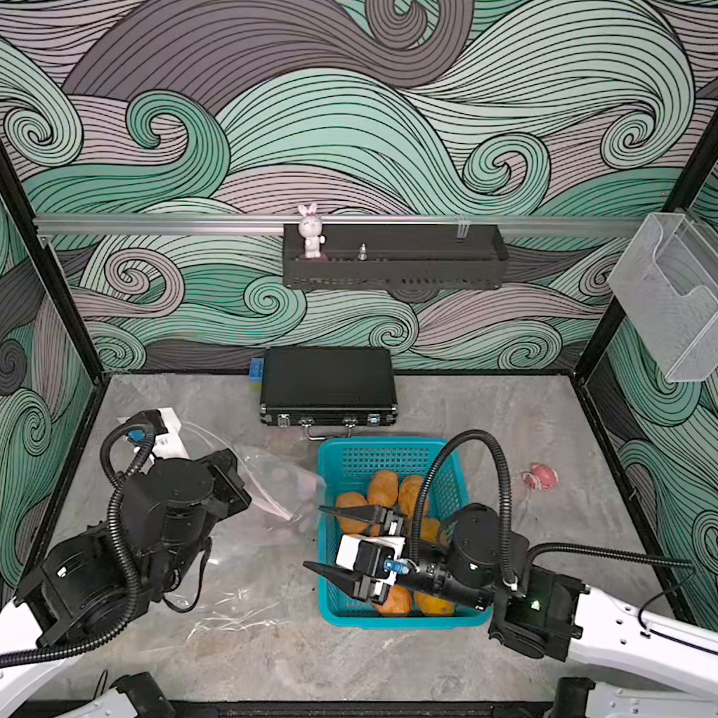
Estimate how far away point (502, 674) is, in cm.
80.8
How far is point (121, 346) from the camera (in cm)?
122.5
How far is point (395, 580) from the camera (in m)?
0.566
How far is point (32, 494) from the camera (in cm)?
101.2
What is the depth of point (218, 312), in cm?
115.8
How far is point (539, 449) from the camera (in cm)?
109.6
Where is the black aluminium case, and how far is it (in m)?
(291, 376), 1.166 m
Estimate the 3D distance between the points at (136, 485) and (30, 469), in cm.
71.5
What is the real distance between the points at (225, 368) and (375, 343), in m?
0.371
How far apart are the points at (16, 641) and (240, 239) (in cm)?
80.5
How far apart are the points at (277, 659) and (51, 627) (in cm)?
49.9
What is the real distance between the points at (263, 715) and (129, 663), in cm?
23.0
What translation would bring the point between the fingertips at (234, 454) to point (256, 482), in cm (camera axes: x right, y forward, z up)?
3.1, -2.8, -3.2
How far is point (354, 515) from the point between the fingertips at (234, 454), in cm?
17.3
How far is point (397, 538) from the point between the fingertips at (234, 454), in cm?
22.7
